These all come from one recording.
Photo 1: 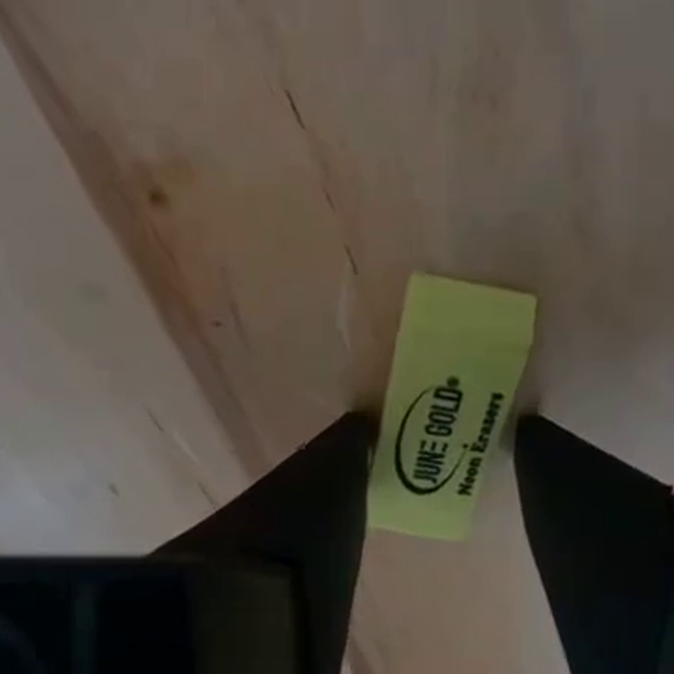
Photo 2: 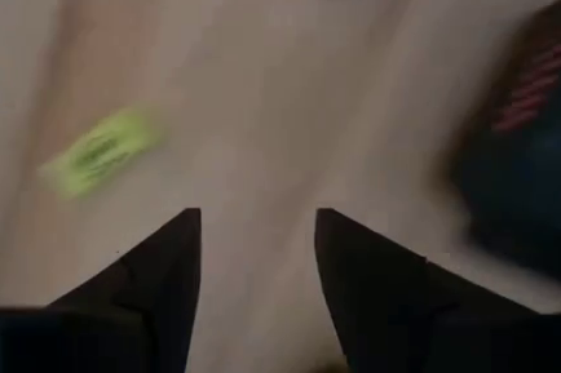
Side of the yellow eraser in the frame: left.
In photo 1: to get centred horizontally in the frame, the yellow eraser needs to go left.
